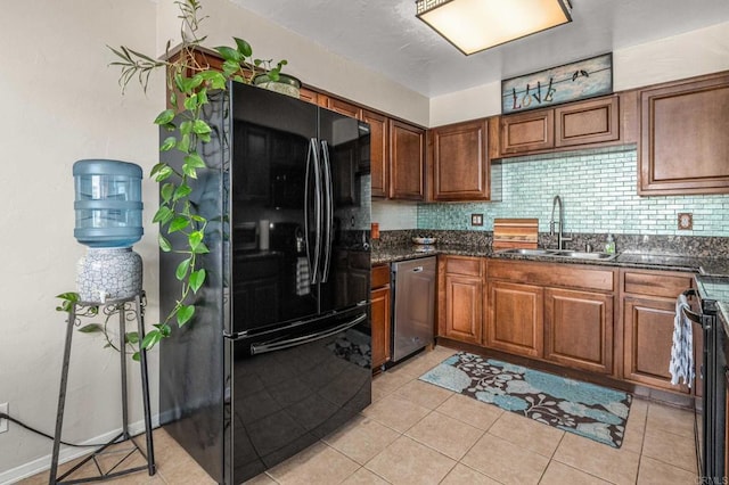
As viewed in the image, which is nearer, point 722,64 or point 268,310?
point 268,310

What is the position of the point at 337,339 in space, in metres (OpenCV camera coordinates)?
(-0.14, 0.53, 2.00)

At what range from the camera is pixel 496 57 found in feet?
9.55

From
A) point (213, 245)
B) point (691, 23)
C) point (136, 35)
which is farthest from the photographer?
point (691, 23)

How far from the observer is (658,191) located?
2.59 m

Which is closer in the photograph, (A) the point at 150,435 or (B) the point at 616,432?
(A) the point at 150,435

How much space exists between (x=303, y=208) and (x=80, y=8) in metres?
1.49

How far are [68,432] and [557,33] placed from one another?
373 cm

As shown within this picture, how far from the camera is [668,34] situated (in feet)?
8.33

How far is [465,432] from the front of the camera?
2.09 meters

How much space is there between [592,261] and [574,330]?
0.53 metres

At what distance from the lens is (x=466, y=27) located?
2.12 m

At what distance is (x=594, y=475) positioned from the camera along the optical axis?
1.73 meters

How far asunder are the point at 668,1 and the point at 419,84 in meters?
1.81

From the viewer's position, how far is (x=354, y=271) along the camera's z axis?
212 cm

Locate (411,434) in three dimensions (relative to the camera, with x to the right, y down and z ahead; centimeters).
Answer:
(26, 107, 206)

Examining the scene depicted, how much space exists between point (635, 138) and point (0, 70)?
145 inches

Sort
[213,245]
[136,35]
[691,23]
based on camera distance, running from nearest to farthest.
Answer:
[213,245], [136,35], [691,23]

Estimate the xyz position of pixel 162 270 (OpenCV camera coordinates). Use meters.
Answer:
(-1.13, 0.16, 2.07)

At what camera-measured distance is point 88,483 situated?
66.1 inches

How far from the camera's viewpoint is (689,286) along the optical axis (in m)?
2.25

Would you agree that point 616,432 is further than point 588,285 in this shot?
No

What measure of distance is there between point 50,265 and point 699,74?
158 inches
